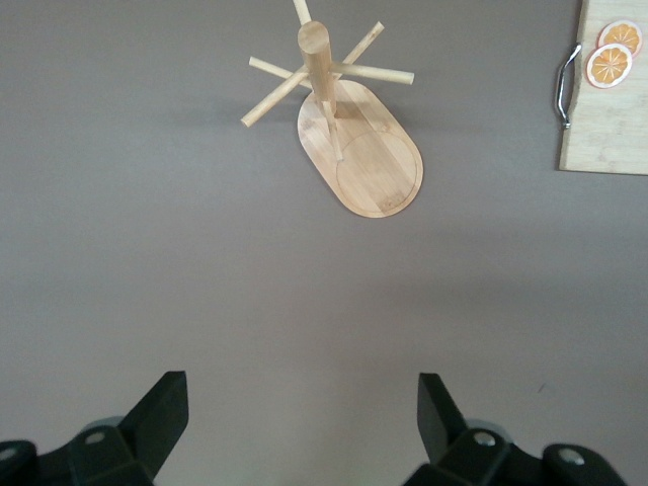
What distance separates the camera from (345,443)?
2.197 feet

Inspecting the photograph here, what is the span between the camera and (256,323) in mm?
644

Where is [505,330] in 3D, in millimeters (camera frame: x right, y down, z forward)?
(287, 134, 629)

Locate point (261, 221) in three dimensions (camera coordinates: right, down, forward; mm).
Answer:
(-103, -41, 619)

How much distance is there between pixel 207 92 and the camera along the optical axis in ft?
1.944

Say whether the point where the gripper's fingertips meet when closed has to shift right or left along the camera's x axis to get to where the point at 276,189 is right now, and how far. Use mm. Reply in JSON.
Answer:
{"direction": "left", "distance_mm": 68}

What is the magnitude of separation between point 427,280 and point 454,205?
0.125 metres

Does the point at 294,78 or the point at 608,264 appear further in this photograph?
the point at 608,264

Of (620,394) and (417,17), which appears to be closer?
(417,17)

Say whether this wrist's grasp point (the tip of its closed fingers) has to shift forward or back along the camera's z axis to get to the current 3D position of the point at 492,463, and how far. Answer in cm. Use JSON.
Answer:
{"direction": "back", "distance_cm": 7.0}

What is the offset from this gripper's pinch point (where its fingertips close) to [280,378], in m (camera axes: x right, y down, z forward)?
(-0.067, 0.157, 0.492)

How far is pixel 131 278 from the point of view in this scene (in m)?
0.641

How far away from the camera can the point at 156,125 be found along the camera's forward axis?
1.977ft

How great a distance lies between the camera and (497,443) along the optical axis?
0.337ft

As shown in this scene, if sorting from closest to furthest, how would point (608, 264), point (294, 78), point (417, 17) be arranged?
1. point (294, 78)
2. point (417, 17)
3. point (608, 264)

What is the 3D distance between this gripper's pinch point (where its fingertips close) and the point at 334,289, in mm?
466

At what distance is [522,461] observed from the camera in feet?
0.339

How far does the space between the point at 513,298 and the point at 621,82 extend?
0.343 metres

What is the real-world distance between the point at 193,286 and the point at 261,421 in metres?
0.260

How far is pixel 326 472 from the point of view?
2.229 feet

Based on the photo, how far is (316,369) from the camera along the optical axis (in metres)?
0.652

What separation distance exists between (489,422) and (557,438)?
0.117 metres

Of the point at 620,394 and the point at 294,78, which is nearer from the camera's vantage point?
the point at 294,78

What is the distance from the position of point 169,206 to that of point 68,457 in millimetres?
565

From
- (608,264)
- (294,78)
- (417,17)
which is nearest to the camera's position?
(294,78)

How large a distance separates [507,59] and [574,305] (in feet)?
1.287

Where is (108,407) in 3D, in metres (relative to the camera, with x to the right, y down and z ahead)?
(-0.380, 0.279, 0.677)
